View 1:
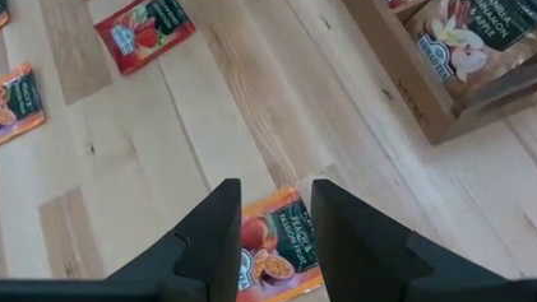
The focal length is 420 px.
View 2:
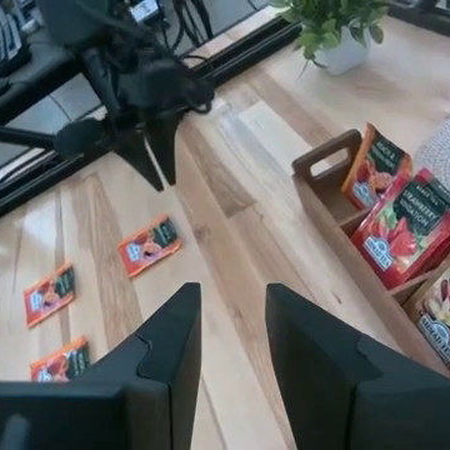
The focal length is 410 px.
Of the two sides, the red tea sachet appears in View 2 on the right.
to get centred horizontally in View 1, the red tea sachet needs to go right.
